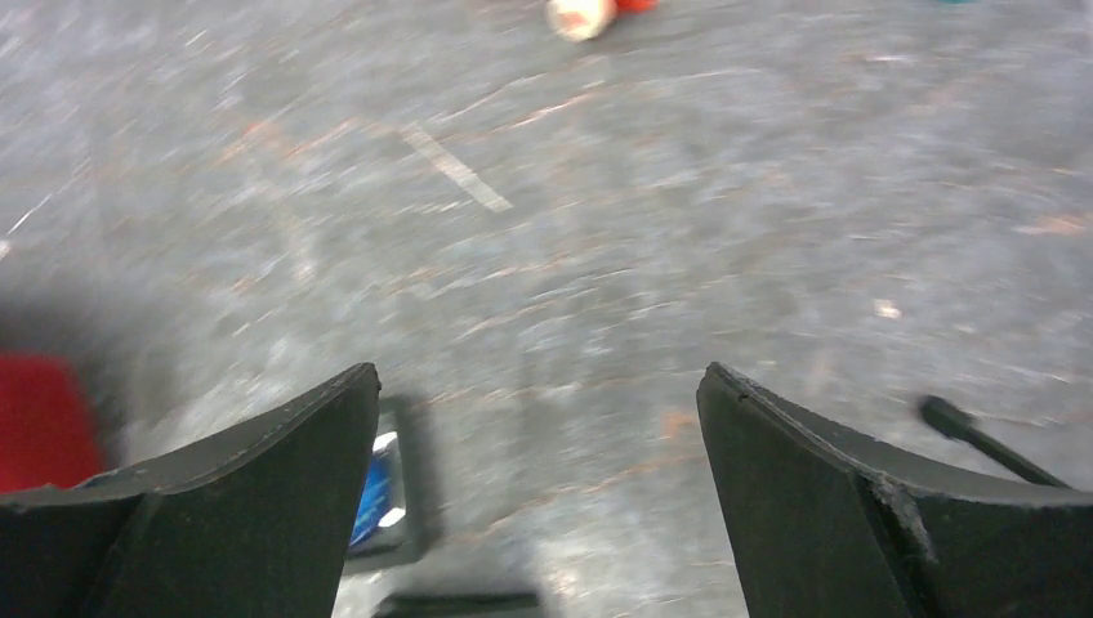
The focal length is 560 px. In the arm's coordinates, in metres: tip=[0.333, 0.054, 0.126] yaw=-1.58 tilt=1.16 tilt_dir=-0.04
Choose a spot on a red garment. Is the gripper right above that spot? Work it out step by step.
Red garment: pixel (50, 456)
Spot straight below the gripper: (527, 413)
Offset right in the image ≈ -0.176 m
Offset up in the image ≈ -0.021 m
Image right, in the arm's axes = (cos(yaw), sin(yaw)) = (cos(-1.58), sin(-1.58)) = (-0.009, -1.000)
Image up, in the arm's axes = (-sin(yaw), cos(yaw)) = (1.000, -0.009)
Move = offset right * image right + offset up * image up = -0.176 * (-0.009, -1.000) + (-0.021) * (1.000, -0.009) = (-0.019, 0.176) m
Target = tip + move = (0.333, 0.054) + (-0.019, 0.176) = (0.314, 0.230) m
Length of the move = sqrt((-0.019)^2 + 0.176^2) = 0.177 m
Lined up (within 0.02 m)? 0.177 >= 0.02, so no
